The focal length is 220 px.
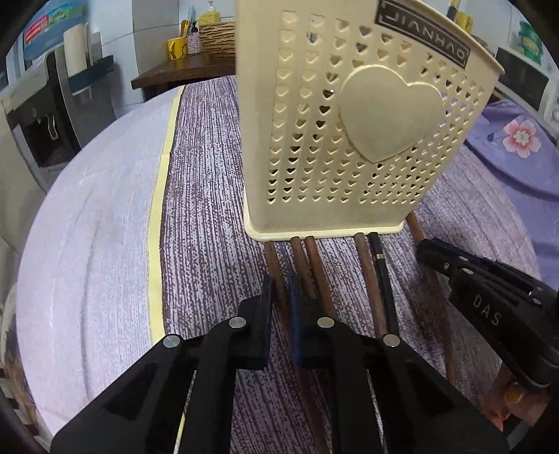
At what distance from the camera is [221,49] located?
1.588 feet

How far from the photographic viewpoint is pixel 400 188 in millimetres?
121

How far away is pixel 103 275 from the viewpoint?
0.382 feet

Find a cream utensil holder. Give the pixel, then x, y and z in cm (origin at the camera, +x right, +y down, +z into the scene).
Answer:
[353,139], at (3.3, -3.8, 8.7)

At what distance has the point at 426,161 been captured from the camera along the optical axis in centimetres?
10.2

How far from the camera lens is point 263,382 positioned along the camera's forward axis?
0.307ft

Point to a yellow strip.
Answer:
[157,217]

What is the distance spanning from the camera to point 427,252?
0.13 metres

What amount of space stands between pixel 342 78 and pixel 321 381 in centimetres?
14.4

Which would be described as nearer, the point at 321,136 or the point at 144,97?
the point at 321,136

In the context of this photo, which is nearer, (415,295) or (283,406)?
(283,406)

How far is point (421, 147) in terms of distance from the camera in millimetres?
92

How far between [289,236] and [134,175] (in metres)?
0.17

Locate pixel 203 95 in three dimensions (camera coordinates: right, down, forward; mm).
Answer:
(-123, -211, 287)

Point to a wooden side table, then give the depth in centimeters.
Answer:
(182, 70), 47.9 centimeters

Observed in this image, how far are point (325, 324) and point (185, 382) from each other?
5.7cm

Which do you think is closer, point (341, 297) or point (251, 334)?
point (251, 334)

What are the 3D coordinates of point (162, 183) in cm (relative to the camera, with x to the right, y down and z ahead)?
(-10.6, -3.8, 17.3)

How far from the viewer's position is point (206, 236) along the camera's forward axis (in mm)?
145

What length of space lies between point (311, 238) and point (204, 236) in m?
0.07
